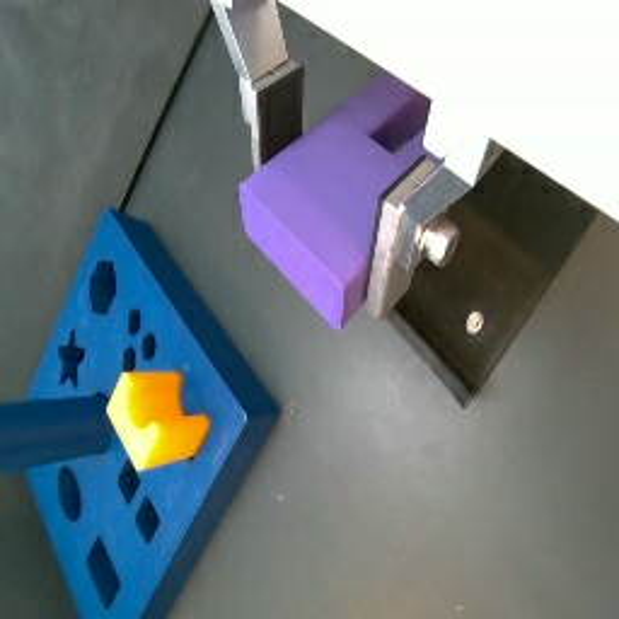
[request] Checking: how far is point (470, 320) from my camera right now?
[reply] approximately 24.8 cm
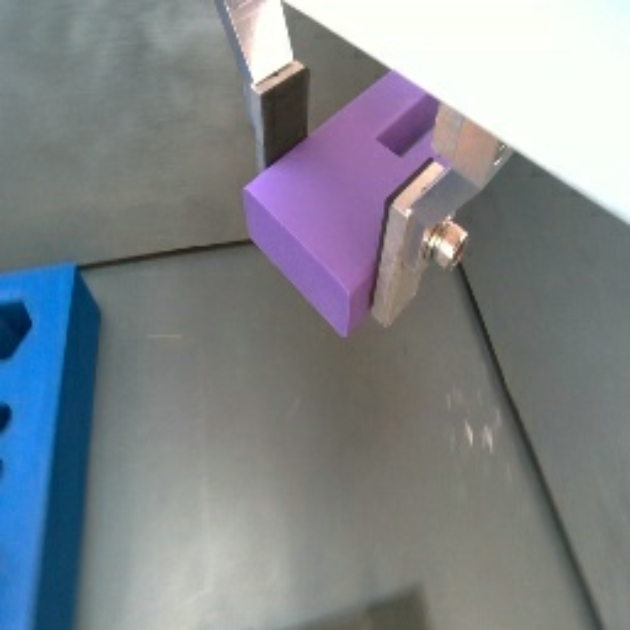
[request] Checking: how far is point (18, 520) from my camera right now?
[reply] approximately 22.2 cm
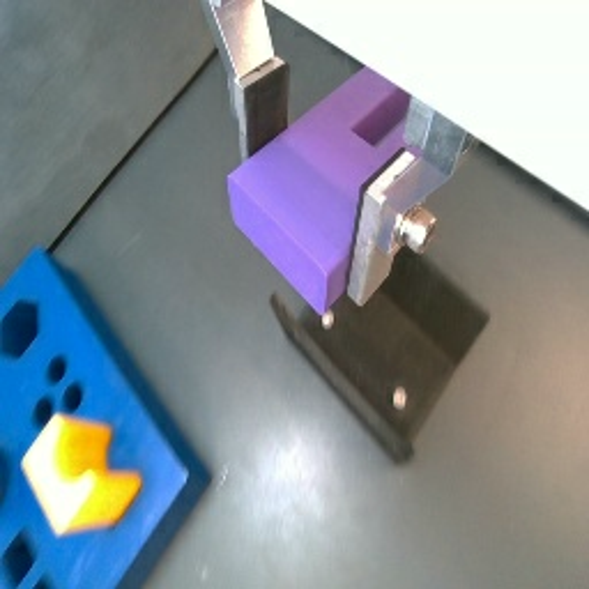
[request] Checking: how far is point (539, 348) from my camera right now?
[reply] approximately 28.4 cm
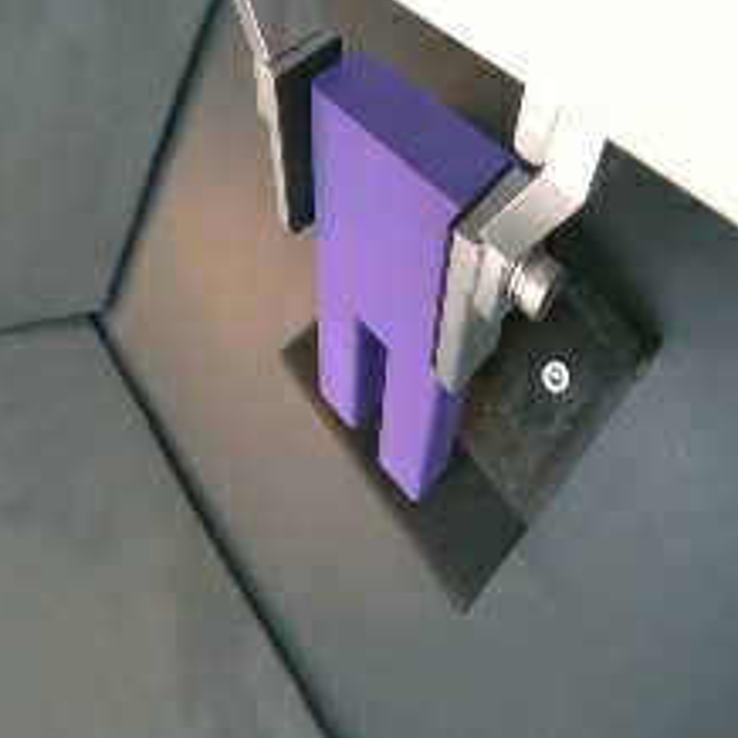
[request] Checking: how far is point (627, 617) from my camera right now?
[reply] approximately 21.4 cm
